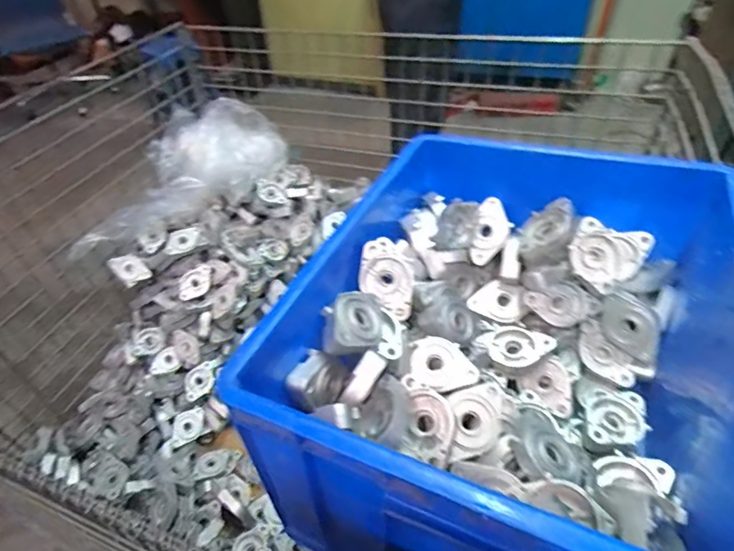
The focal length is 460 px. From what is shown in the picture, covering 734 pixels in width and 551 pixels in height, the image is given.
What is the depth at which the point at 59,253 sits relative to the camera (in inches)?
40.10

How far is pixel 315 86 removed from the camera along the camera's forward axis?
1.24 meters

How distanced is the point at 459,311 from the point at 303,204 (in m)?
0.79

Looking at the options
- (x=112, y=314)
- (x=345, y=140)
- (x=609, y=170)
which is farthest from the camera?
(x=345, y=140)

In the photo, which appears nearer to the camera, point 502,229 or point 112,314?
point 502,229

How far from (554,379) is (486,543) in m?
0.38

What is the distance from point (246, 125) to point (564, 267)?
928 millimetres

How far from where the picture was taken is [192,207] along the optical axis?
3.877ft

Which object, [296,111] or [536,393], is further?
[296,111]

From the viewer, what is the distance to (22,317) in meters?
0.94

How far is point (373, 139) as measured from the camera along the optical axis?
1266mm

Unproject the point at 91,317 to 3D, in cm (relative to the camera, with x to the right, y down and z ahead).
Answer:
(-69.7, 10.6, 111.7)

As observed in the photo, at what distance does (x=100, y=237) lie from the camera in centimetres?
102.6

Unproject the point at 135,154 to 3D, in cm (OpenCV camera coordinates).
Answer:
(-59.5, -31.0, 114.5)

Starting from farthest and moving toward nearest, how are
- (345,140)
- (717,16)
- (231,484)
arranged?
(717,16), (345,140), (231,484)

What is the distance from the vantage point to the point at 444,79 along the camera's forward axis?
1.11 m

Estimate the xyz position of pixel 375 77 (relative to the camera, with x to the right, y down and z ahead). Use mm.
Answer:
(20, -502, 1167)

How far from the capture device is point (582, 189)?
0.71 m

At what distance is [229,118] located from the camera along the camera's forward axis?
1201 millimetres

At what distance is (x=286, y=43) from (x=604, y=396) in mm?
1206

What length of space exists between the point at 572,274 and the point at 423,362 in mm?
247

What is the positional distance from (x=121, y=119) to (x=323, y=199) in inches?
21.48

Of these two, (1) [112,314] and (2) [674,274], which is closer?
(2) [674,274]
